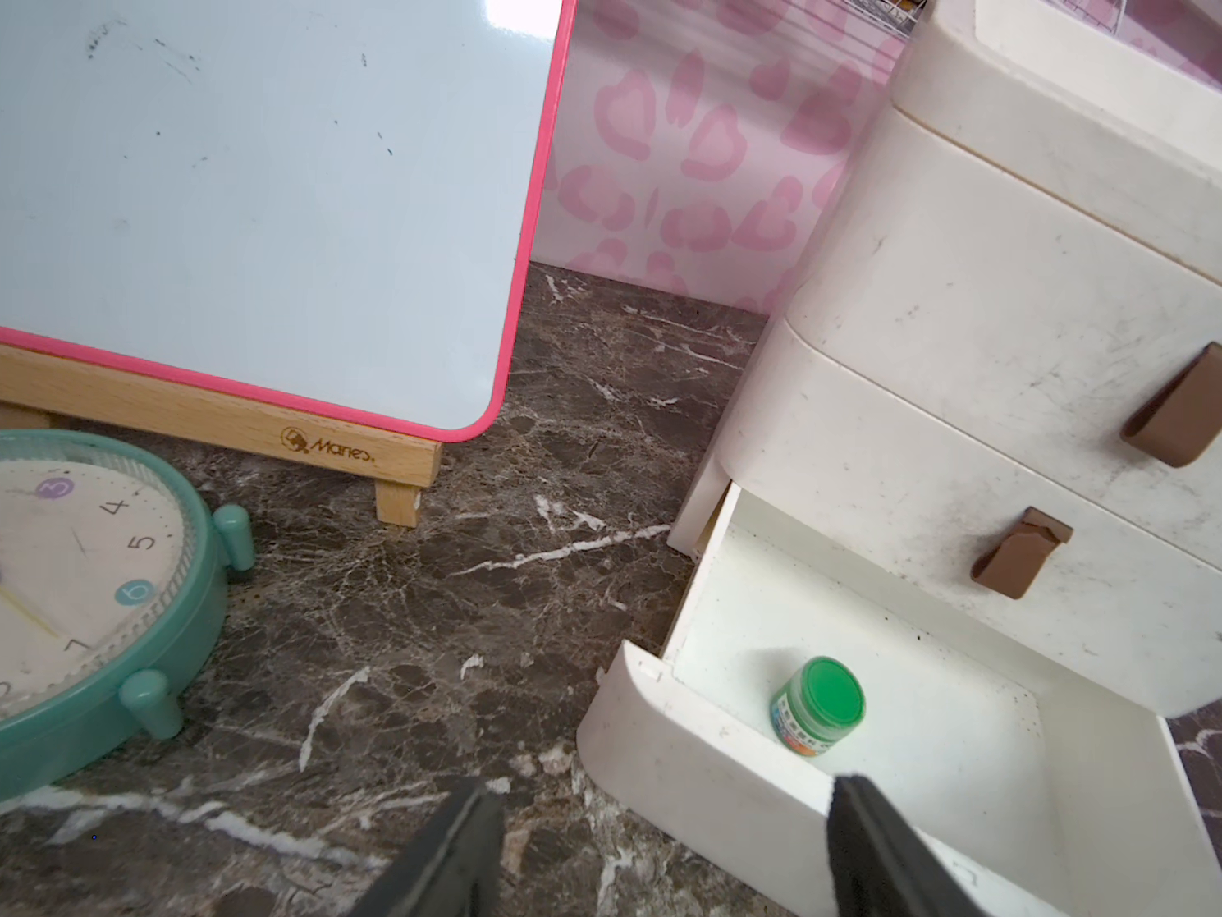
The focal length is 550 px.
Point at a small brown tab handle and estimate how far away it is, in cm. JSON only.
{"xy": [1189, 412], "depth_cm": 18.5}
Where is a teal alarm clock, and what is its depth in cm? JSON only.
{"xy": [68, 556], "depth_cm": 19.2}
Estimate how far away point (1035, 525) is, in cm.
23.1
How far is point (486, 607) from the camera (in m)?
0.27
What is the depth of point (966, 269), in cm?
19.0
